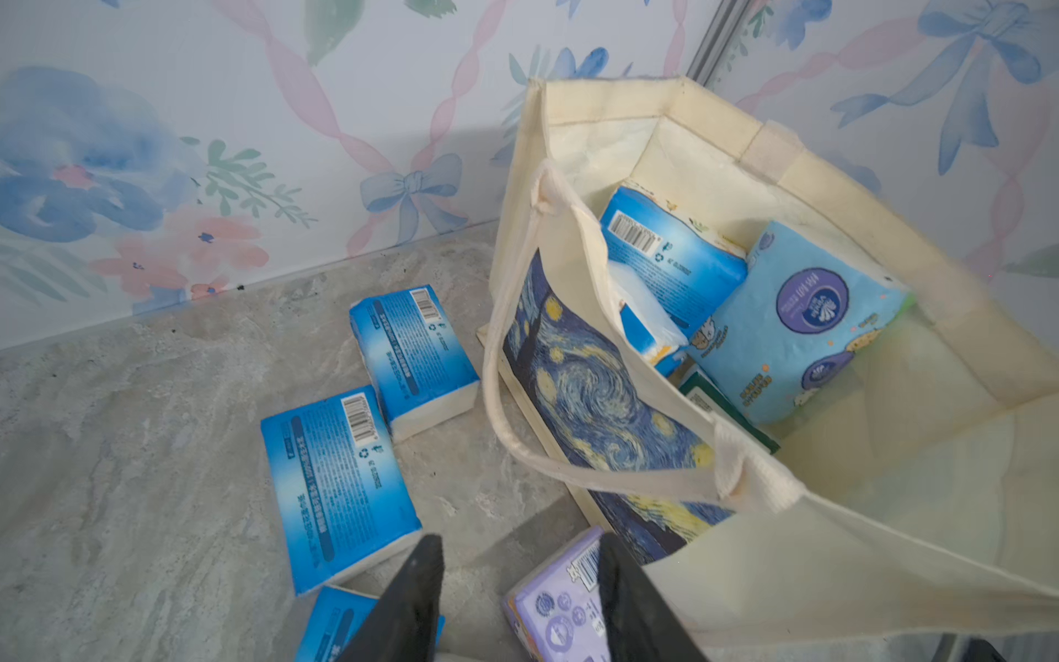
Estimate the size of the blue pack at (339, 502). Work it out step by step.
True size ≈ 13.0 cm
Edge pixels: (307, 405), (362, 569)
Size in pixels = √((362 − 307)² + (569 − 405)²) = 173 px
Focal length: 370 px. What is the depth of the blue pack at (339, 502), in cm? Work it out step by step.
Depth = focal length × true size / size in pixels = 370 × 13.0 / 173 = 27.8 cm
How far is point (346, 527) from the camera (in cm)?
27.4
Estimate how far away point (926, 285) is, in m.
0.256
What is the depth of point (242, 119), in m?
0.347
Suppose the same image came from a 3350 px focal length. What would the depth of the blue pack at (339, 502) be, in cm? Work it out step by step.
Depth = focal length × true size / size in pixels = 3350 × 13.0 / 173 = 251.7 cm
